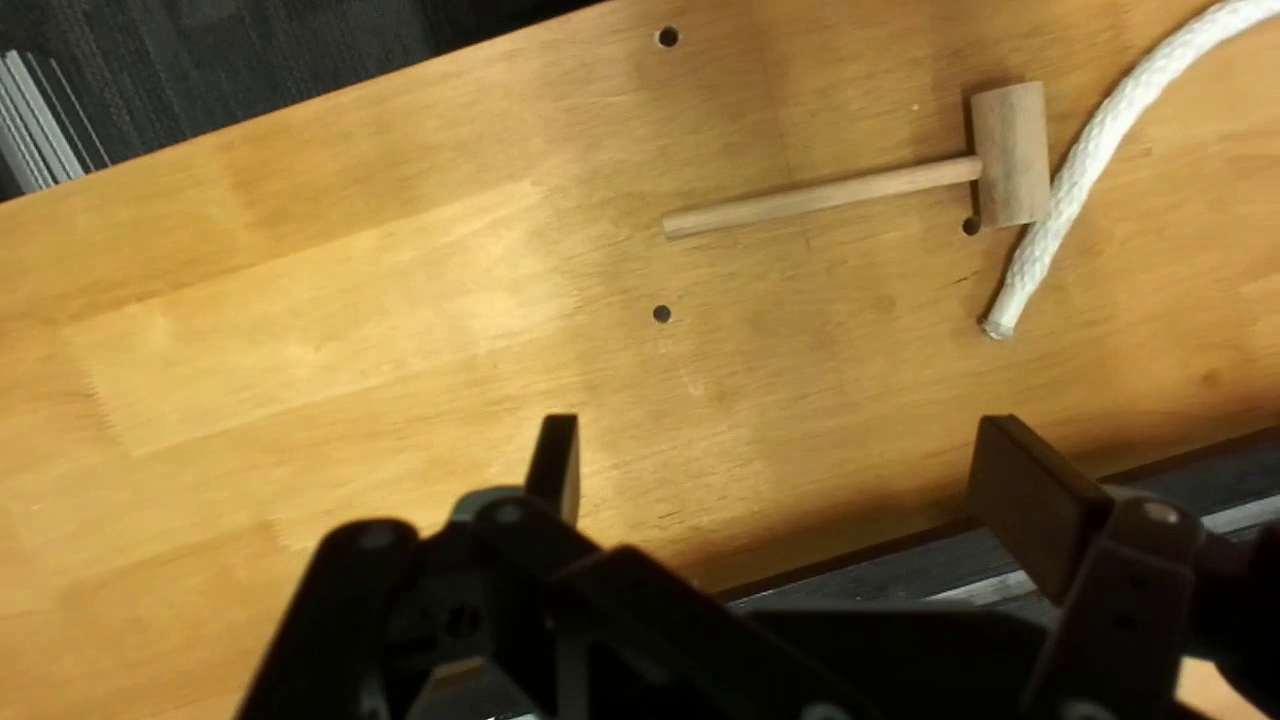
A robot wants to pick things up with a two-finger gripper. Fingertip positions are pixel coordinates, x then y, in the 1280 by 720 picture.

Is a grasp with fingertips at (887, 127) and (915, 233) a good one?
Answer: Yes

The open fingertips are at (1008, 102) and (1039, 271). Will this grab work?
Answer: No

